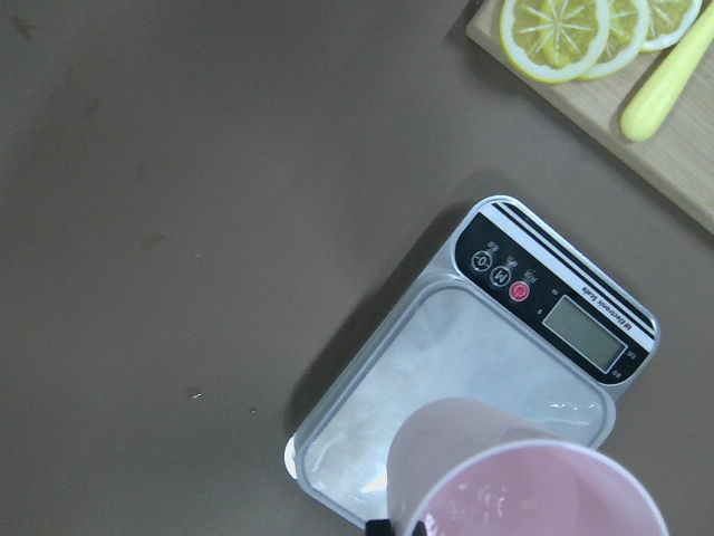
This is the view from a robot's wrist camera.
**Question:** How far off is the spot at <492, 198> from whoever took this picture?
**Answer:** About 11.3 in from the camera.

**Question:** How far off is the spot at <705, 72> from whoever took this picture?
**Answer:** About 11.6 in from the camera.

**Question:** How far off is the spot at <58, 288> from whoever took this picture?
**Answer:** About 11.7 in from the camera.

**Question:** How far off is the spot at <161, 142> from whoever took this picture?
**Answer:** About 11.4 in from the camera.

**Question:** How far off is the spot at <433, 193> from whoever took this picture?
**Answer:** About 12.1 in from the camera.

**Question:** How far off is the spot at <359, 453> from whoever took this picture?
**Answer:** About 11.4 in from the camera.

